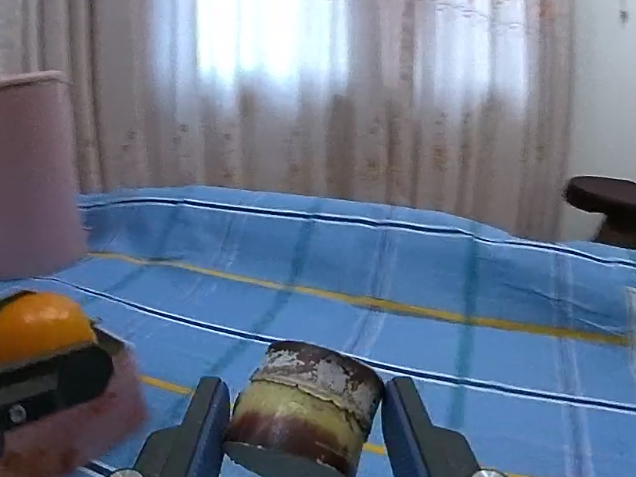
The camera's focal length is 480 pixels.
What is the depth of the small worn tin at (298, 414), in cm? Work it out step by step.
Physical size ≈ 3.1 cm
Opposite edges: (239, 394), (367, 438)
Size in the image = √((367 − 239)² + (438 − 394)²) = 135 px
Depth = focal length × physical size ÷ size in the image = 480 × 3.1 ÷ 135 = 11.0 cm
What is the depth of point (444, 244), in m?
0.395
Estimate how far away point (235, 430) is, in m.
0.104
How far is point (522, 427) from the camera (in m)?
0.250
